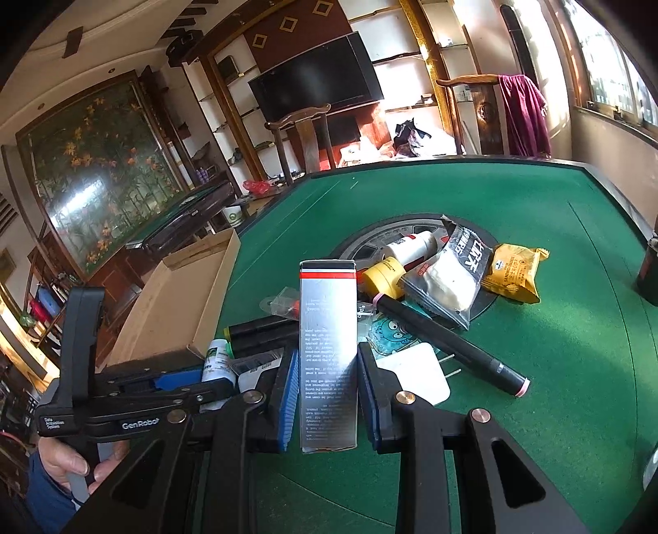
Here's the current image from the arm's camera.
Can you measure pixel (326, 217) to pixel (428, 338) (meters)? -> Approximately 0.347 meters.
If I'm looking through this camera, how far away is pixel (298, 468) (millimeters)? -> Approximately 152 millimeters.
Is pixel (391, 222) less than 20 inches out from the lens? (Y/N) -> Y
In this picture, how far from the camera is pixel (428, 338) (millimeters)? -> 181 millimeters or so.
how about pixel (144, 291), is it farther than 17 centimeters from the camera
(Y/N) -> Y
